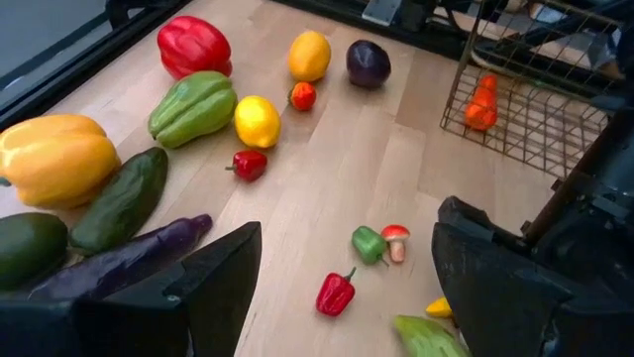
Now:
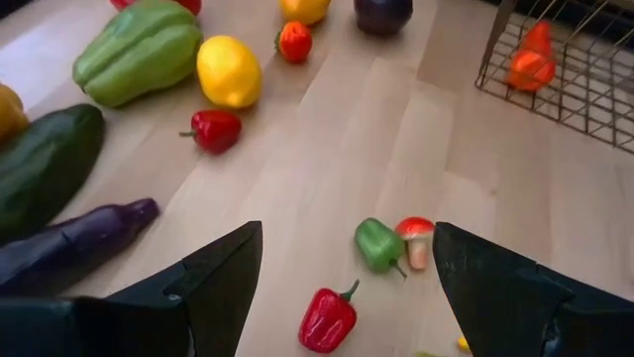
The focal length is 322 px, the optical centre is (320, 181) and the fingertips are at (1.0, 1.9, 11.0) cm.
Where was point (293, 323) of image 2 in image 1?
[310, 298]
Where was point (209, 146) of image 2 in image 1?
[246, 176]
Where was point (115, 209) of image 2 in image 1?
[186, 221]
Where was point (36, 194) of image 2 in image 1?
[131, 212]
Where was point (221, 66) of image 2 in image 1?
[253, 120]
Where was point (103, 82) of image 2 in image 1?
[170, 132]
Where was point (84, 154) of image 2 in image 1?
[158, 183]
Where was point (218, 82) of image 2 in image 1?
[251, 131]
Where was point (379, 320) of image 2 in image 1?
[371, 296]
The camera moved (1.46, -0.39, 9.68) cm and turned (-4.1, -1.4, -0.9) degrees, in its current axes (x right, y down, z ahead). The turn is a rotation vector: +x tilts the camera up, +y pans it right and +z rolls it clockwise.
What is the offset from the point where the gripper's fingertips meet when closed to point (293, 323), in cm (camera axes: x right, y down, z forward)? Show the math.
Match in image 1: (310, 298)
Lens distortion: small
Corrected for the turn = (310, 298) rotated by (4.1, 1.4, 0.9) degrees = (316, 272)
Disparity in y = 272 - 323 = -51 px
Pixels from centre = 272 - 181 = 91 px
Depth = (focal length · move down - pixels from centre · move ahead) / disparity = (322 · (-0.39) - 91 · 9.68) / (-51) = (-125.58 - 880.88) / (-51) = -1006.46 / (-51) = 19.7 cm
Right of the camera = (x - centre x) · depth / focal length = (293 - 320) · 19.7 / 322 = -1.7 cm
Down from the camera = (y - centre y) · depth / focal length = (323 - 181) · 19.7 / 322 = 8.7 cm
Offset = (right, down, depth) - fingertips = (-1.7, 8.7, 19.7) - (1.0, 1.9, 11.0) = (-2.7, 6.8, 8.7) cm
If I closed now, would that point be between the fingertips? no
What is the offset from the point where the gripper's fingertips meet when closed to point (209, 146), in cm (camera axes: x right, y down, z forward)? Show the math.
Match in image 1: (246, 176)
Lens distortion: small
Corrected for the turn = (246, 176) rotated by (4.1, 1.4, 0.9) degrees = (254, 152)
Disparity in x = 254 - 209 = 45 px
Pixels from centre = 254 - 320 = -66 px
Depth = (focal length · move right - pixels from centre · move ahead) / disparity = (322 · 1.46 - (-66) · 9.68) / 45 = (470.12 - (-638.88)) / 45 = 1109 / 45 = 24.6 cm
Right of the camera = (x - centre x) · depth / focal length = (209 - 320) · 24.6 / 322 = -8.5 cm
Down from the camera = (y - centre y) · depth / focal length = (146 - 181) · 24.6 / 322 = -2.7 cm
Offset = (right, down, depth) - fingertips = (-8.5, -2.7, 24.6) - (1.0, 1.9, 11.0) = (-9.5, -4.6, 13.6) cm
If I closed now, would that point be between the fingertips? no
